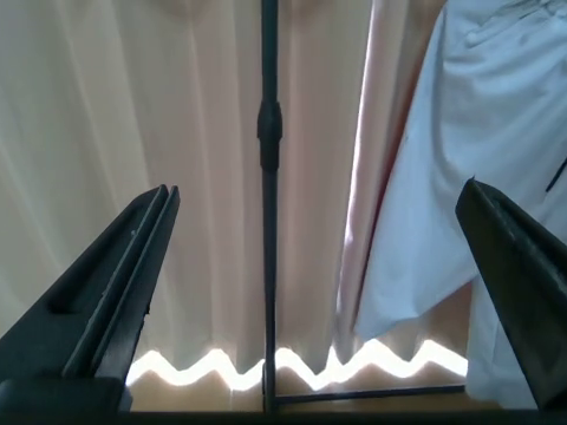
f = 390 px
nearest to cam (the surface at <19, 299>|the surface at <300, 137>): the surface at <300, 137>
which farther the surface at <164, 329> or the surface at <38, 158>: the surface at <164, 329>
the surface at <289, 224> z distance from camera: 0.86 metres
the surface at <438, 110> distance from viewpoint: 0.62 metres
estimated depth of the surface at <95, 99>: 0.65 metres
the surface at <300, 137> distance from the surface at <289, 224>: 0.21 metres
